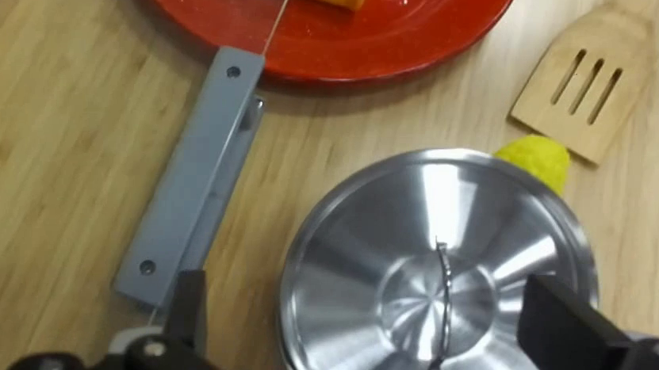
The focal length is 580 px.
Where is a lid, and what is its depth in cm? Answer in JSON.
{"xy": [423, 240], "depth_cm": 22.2}
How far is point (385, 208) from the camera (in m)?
0.223
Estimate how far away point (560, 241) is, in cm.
21.9
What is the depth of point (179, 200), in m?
0.248
